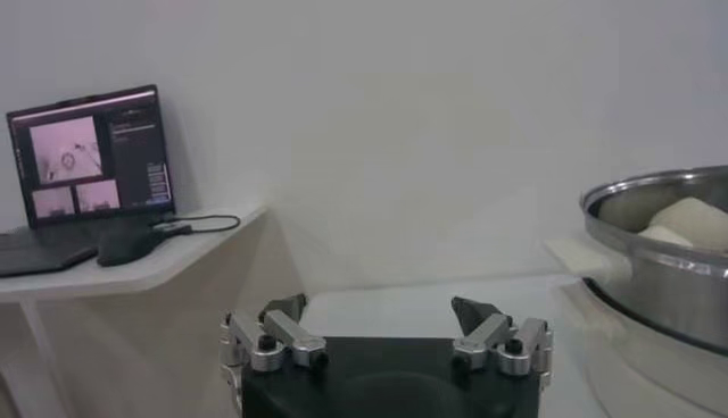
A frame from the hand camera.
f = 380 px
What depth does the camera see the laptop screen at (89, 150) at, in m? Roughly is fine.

0.73 m.

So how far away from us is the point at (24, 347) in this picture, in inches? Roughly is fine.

36 in.

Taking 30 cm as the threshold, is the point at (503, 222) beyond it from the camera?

Yes.

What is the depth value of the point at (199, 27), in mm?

679 mm.

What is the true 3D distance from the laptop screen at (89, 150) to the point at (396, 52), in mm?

622 mm.

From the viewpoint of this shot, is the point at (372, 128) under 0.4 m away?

No.

